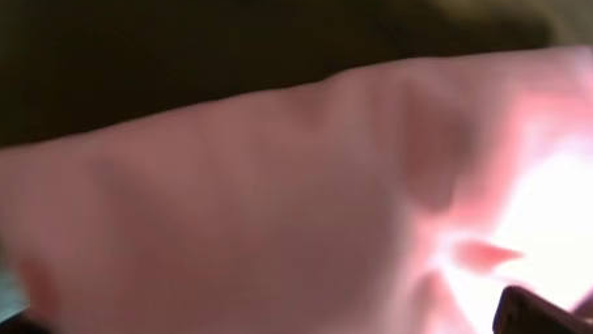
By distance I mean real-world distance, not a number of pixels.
dist pixel (539,97) to pixel (245,313): 13.2 cm
dist pixel (376,315) to pixel (419,123): 6.6 cm
dist pixel (17,3) to pixel (0,87): 1.9 cm
pixel (245,313) range from camera: 12.5 cm
